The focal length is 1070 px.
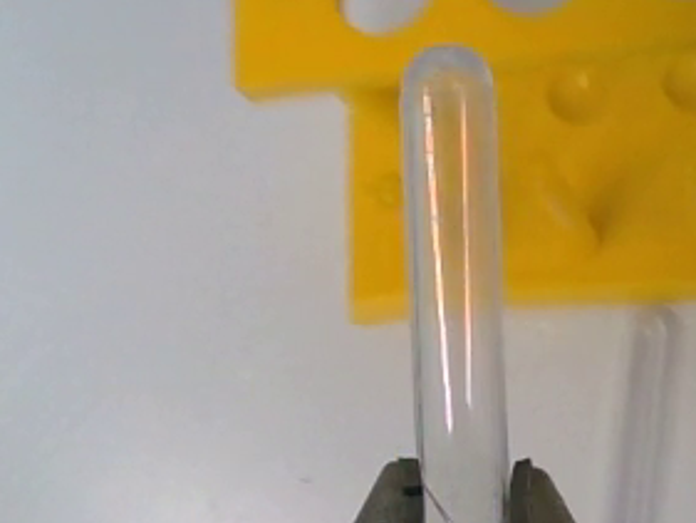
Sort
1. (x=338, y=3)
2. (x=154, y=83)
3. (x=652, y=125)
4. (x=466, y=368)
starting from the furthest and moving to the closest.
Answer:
1. (x=154, y=83)
2. (x=652, y=125)
3. (x=338, y=3)
4. (x=466, y=368)

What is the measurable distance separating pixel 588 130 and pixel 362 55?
0.277ft

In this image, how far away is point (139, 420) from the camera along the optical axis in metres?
0.332

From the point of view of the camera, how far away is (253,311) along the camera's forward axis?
326mm

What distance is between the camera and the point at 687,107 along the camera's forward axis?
0.280 metres

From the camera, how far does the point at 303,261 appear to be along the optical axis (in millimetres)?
324

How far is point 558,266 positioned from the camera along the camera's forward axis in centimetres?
28.3

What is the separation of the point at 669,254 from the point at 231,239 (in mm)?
133

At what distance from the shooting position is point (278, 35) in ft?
0.780

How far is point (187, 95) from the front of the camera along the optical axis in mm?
348

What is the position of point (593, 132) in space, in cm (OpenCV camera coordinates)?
(6.7, -3.5, 28.7)

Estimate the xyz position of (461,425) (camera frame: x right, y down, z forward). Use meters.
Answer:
(0.015, 0.022, 0.140)

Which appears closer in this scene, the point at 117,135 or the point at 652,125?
the point at 652,125

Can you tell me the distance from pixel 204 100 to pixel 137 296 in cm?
6.4

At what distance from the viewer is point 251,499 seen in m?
0.315

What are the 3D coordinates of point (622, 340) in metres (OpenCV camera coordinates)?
(0.076, 0.022, 0.287)

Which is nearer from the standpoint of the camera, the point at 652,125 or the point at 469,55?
the point at 469,55

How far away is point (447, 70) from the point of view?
14.0cm

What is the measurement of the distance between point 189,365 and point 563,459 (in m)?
0.117

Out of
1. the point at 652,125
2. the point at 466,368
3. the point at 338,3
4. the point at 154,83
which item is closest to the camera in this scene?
the point at 466,368

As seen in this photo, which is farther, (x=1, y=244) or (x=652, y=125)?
(x=1, y=244)

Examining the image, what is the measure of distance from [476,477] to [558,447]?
0.508 feet

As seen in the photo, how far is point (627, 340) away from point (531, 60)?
0.326ft
